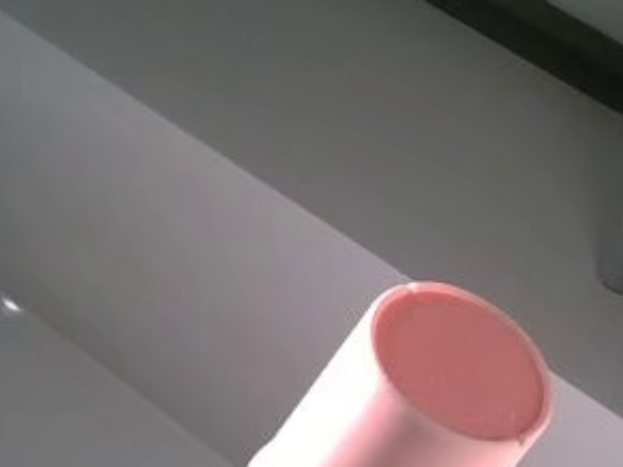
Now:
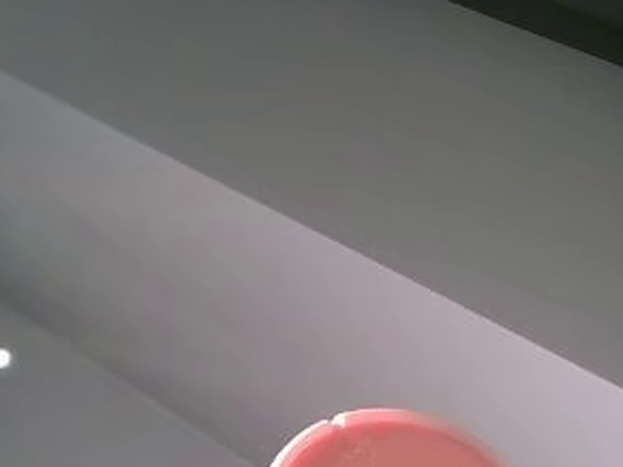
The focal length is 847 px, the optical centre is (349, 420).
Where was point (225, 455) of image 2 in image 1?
[128, 395]
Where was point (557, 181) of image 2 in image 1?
[482, 166]
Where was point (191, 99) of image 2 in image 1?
[143, 38]
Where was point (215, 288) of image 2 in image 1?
[145, 226]
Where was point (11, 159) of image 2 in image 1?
out of view
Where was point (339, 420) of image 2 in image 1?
[403, 290]
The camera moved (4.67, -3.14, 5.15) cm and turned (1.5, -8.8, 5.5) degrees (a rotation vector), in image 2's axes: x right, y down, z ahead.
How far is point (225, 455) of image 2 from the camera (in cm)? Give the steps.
Same point in image 1: (128, 395)
Lens distortion: small
Corrected for the turn = (128, 395) rotated by (-1.5, 8.8, -5.5) degrees = (262, 432)
Disparity in x = 262 - 225 = 37 px
Pixels from centre = 262 - 349 = -87 px
Depth = (focal length * move right - pixels from centre * move ahead) / disparity = (847 * 4.67 - (-87) * 5.15) / 37 = (3955.49 - (-448.05)) / 37 = 4403.54 / 37 = 119.0 cm
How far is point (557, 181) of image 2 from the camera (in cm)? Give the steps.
Same point in image 1: (482, 166)
Lens distortion: small
Corrected for the turn = (482, 166) rotated by (-1.5, 8.8, -5.5) degrees = (593, 163)
Disparity in x = 593 - 557 = 36 px
Pixels from centre = 593 - 349 = 244 px
Depth = (focal length * move right - pixels from centre * move ahead) / disparity = (847 * 4.67 - 244 * 5.15) / 36 = (3955.49 - 1256.6) / 36 = 2698.89 / 36 = 75.0 cm
